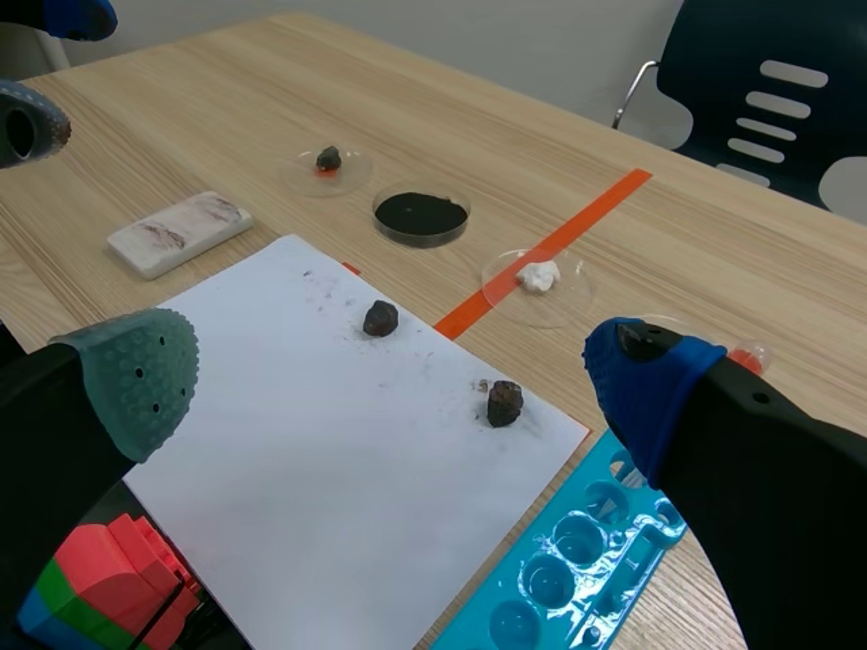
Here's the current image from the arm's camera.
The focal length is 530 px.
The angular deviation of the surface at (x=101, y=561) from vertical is 46°.
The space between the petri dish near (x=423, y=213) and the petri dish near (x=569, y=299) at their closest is 1.5 inches.
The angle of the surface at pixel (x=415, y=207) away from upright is 87°.
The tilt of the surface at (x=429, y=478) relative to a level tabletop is 0°.
